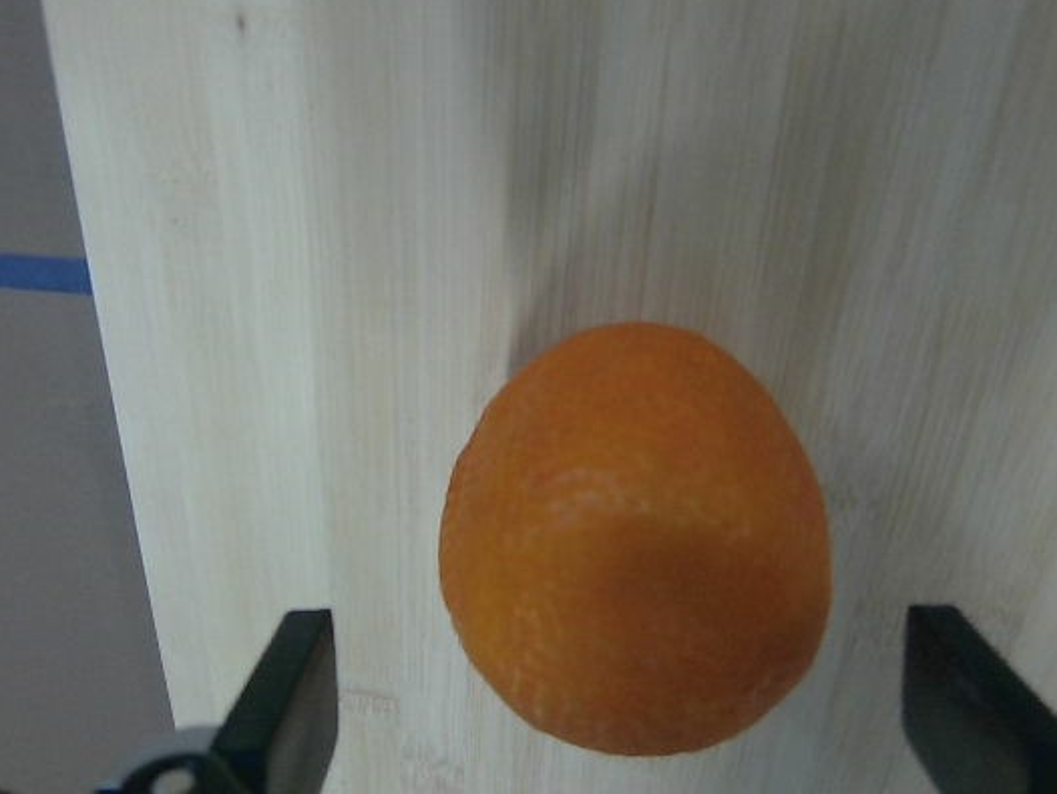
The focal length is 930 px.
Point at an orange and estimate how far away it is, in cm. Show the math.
Pixel: (633, 531)
Edges: (518, 374), (751, 724)
Apparent size = √((751 - 518)² + (724 - 374)²) = 420 px
Real size ≈ 7.3 cm
Distance from the camera = focal length × real size / apparent size = 930 × 7.3 / 420 = 16.2 cm
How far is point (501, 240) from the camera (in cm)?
19.9
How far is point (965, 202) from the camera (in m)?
0.179
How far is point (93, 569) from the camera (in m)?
0.276
